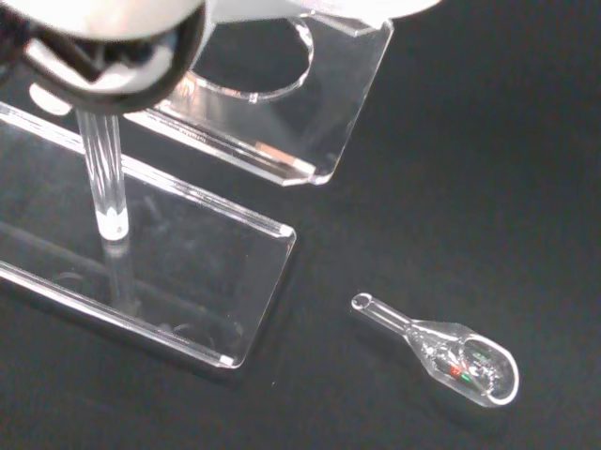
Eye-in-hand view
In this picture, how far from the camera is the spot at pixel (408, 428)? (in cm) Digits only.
32.7
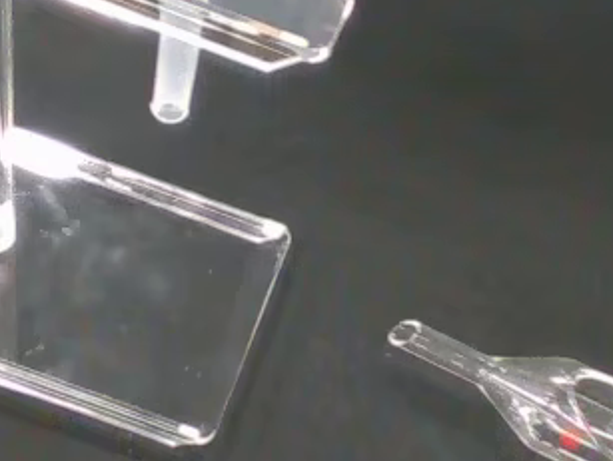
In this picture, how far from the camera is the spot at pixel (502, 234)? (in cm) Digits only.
48.7
